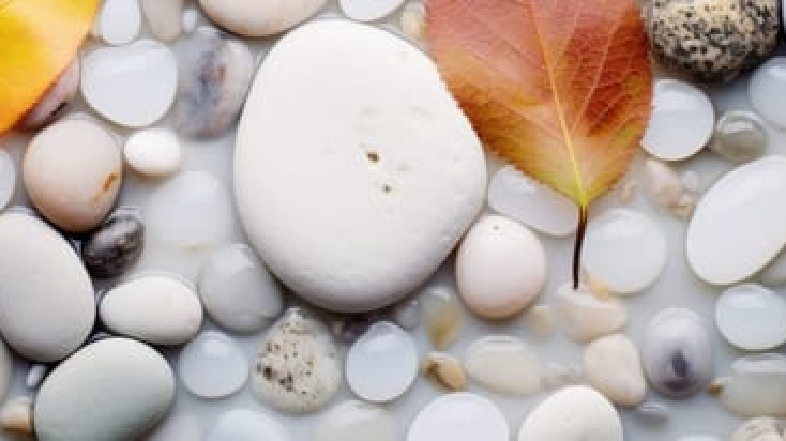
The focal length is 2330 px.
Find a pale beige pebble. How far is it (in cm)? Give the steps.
Position in the image: (73, 172)
Edge pixels: (69, 232), (78, 114)
Apparent size = √((78 - 69)² + (232 - 114)²) = 118 px
Real size ≈ 2.1 cm
Distance = focal length × real size / apparent size = 2330 × 2.1 / 118 = 41.5 cm
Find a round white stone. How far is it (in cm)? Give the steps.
Position in the image: (352, 165)
Edge pixels: (330, 20), (378, 307)
Apparent size = √((378 - 330)² + (307 - 20)²) = 291 px
Real size ≈ 5.3 cm
Distance = focal length × real size / apparent size = 2330 × 5.3 / 291 = 42.4 cm
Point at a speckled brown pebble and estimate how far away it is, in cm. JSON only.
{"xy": [716, 13], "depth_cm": 42.0}
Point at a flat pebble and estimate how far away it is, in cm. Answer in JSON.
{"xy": [746, 219], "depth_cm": 42.7}
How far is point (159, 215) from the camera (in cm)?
43.0
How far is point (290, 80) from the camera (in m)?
0.424
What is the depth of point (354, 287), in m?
0.420
